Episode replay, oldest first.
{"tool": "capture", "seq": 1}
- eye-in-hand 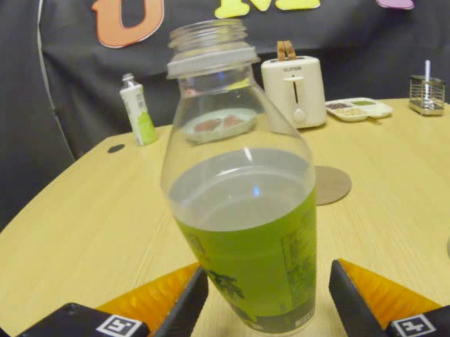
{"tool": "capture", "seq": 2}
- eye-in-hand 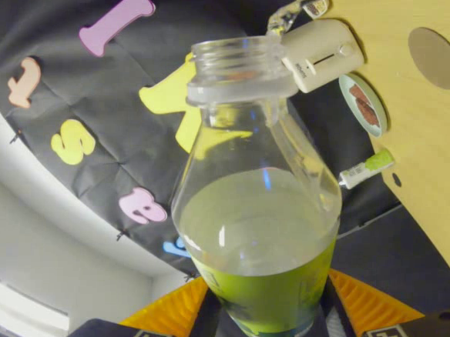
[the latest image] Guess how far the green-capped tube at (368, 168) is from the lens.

That's 60.6 cm.

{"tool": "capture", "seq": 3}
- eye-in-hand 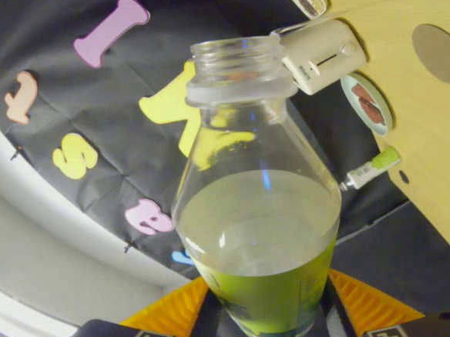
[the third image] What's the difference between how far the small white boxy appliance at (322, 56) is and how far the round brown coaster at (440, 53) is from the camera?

Close to 17.1 cm.

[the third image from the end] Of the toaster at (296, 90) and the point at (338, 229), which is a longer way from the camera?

The toaster at (296, 90), I'd say.

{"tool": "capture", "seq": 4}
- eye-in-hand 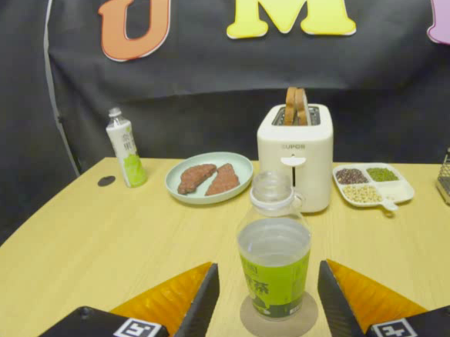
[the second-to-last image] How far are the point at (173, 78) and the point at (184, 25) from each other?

19.9 cm

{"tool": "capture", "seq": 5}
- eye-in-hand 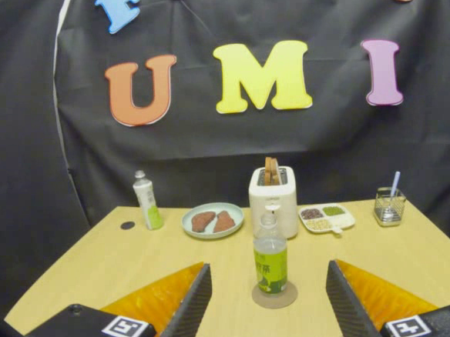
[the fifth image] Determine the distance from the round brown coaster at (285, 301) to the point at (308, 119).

About 66.9 cm, straight-line.

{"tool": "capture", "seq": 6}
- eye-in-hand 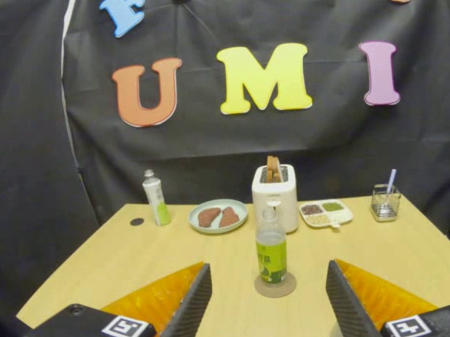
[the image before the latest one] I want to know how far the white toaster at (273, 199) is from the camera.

Estimated at 57.8 cm.

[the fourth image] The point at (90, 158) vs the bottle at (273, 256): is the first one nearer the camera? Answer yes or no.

No.

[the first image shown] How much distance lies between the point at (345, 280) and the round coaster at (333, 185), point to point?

~19.9 cm

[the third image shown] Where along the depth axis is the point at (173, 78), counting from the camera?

It's 73.8 cm away.

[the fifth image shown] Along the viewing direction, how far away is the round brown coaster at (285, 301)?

It's roughly 39.7 cm from the lens.

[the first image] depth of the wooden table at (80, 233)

I'd say 29.2 cm.

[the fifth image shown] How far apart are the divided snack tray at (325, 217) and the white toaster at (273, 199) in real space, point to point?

20.3 cm

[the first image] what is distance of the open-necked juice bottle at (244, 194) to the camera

The camera is 8.2 cm from the open-necked juice bottle at (244, 194).

